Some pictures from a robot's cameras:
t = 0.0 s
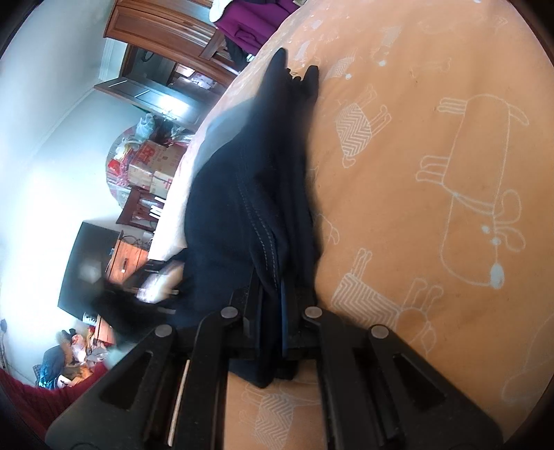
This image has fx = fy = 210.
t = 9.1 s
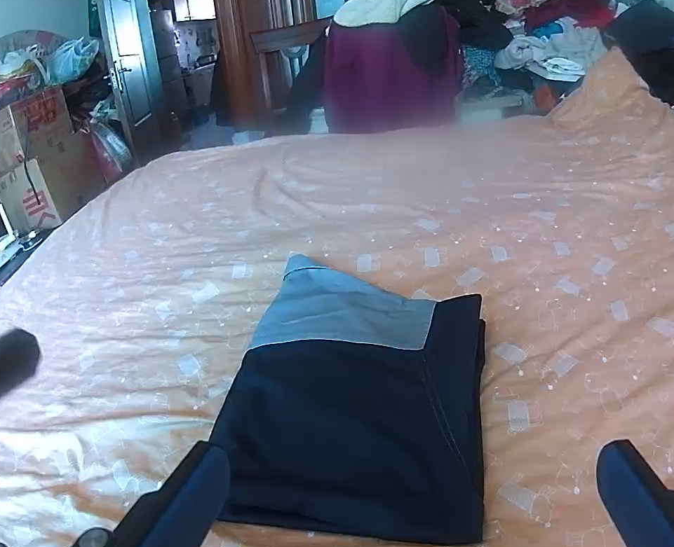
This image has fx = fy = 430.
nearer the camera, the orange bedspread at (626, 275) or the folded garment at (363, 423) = folded garment
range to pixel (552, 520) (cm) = 27.9
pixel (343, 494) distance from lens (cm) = 32.5
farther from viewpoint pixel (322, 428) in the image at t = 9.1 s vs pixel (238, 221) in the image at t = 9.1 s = pixel (238, 221) in the image at t = 9.1 s
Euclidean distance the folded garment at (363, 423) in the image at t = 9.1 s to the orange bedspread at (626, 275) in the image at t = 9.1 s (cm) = 42.8
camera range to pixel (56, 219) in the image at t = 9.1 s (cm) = 162.6
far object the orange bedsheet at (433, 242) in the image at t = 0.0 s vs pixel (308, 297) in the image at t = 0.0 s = pixel (308, 297) in the image at t = 0.0 s
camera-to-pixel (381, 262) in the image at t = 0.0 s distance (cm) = 7.1
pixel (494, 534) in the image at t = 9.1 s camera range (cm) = 28.3
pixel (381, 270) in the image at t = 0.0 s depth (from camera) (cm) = 7.1
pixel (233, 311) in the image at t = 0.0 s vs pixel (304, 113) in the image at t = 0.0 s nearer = pixel (233, 311) in the image at t = 0.0 s
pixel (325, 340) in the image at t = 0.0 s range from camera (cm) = 6.1
